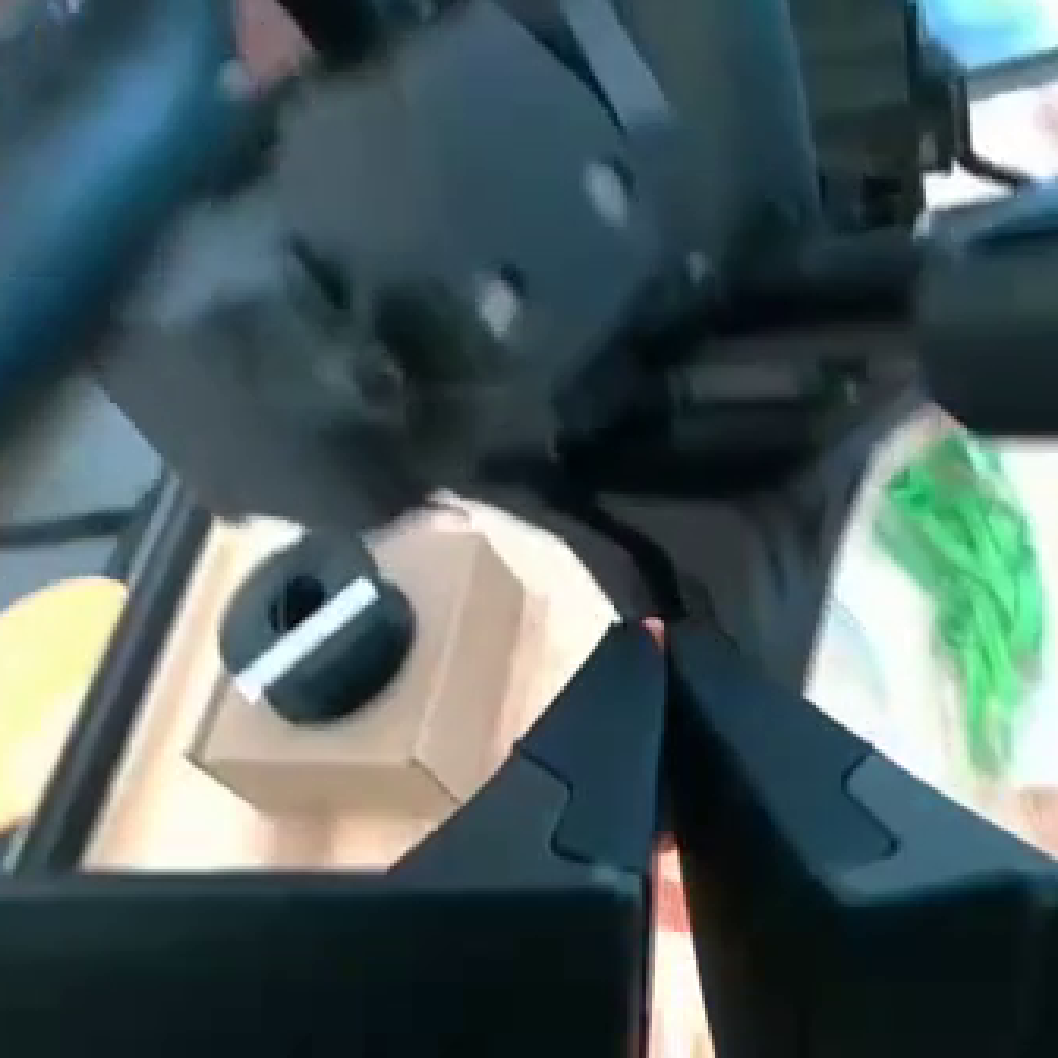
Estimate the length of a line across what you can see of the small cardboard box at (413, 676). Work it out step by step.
Actual span: about 14.0 cm
Edge pixels: (264, 808), (520, 583)
Span in pixels = sqrt((520 - 264)^2 + (808 - 583)^2) = 341 px
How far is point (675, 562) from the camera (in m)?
0.165
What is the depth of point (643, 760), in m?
0.072
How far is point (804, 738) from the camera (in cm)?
7.6
